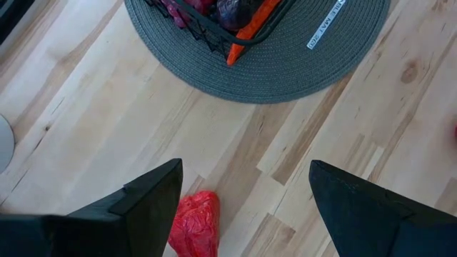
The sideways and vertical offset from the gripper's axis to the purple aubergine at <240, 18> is 0.0 in to the left and 3.2 in up.
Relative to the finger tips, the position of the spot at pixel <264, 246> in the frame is lower.
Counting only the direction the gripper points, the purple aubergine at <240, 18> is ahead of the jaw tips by 6.1 in.
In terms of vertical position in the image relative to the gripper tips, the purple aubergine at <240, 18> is further up.
